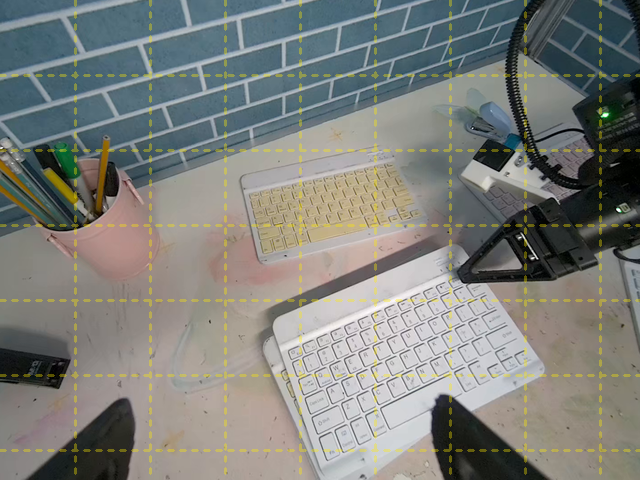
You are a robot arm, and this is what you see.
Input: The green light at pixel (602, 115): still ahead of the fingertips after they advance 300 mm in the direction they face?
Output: no
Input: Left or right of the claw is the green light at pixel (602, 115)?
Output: right
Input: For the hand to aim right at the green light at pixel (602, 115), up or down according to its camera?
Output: up
